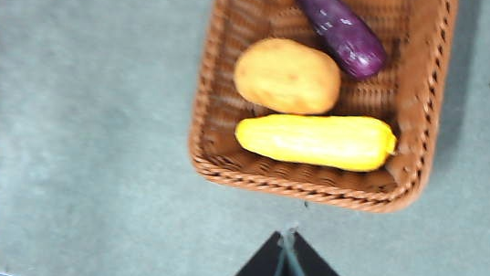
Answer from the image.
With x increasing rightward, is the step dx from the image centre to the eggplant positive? yes
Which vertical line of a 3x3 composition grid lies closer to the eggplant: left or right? right
